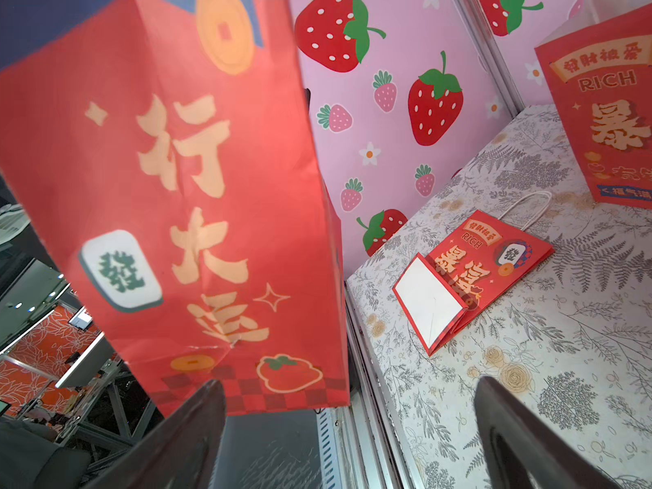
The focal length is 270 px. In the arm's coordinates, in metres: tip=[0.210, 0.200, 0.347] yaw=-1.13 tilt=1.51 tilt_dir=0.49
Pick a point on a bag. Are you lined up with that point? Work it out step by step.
Bag: at (644, 70)
Spot straight below the gripper: below the picture
Gap right in the picture: about 0.289 m
Gap up in the picture: about 0.275 m
Picture right, in the arm's axes = (cos(yaw), sin(yaw)) = (cos(-1.13), sin(-1.13)) = (0.427, -0.904)
Picture up, in the arm's axes = (-sin(yaw), cos(yaw)) = (0.904, 0.427)
Move = gap right * picture right + gap up * picture up = 0.289 * (0.427, -0.904) + 0.275 * (0.904, 0.427) = (0.372, -0.144) m
Target = tip + move = (0.210, 0.200) + (0.372, -0.144) = (0.582, 0.056) m
Length of the move = sqrt(0.372^2 + (-0.144)^2) = 0.399 m
Lined up (within 0.02 m)? 0.399 >= 0.02, so no
